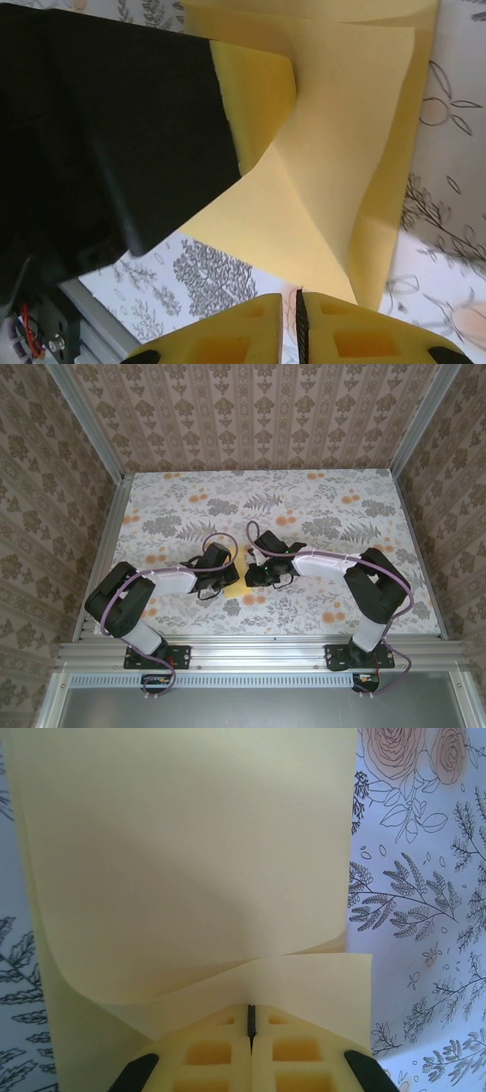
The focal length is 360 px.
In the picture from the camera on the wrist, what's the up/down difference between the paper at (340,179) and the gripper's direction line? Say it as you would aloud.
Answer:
Two centimetres up.
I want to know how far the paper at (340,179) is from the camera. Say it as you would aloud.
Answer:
Twelve centimetres.
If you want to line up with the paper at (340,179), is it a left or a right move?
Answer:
Right.
